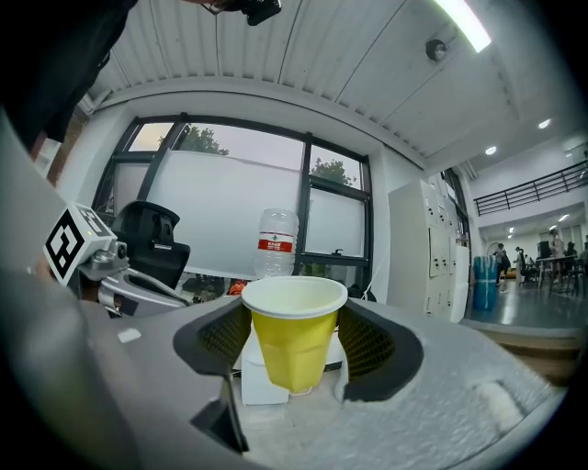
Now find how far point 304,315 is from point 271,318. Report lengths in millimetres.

18 mm

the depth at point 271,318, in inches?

2.6 in

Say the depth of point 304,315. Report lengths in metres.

0.062 m

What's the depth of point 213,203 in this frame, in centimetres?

122.1 cm

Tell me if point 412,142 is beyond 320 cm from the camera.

No

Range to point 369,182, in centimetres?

163.3 cm

